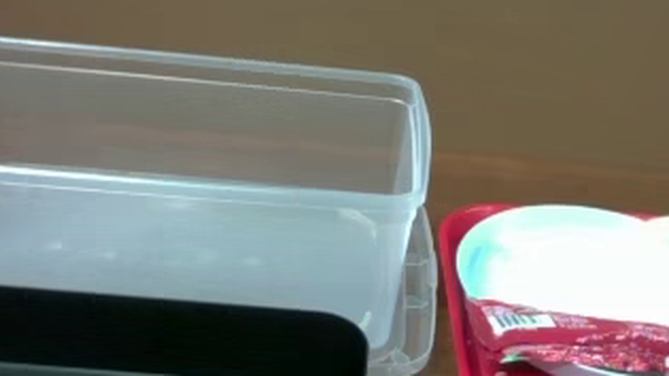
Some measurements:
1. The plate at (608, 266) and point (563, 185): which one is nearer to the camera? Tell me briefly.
The plate at (608, 266) is nearer the lens.
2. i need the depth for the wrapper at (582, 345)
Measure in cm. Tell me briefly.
Around 33.4 cm.
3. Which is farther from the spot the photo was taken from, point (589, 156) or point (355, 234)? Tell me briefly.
Farther: point (589, 156)
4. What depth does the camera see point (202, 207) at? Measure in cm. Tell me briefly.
31.8 cm or so.
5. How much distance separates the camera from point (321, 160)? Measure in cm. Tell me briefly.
I'd say 49.0 cm.
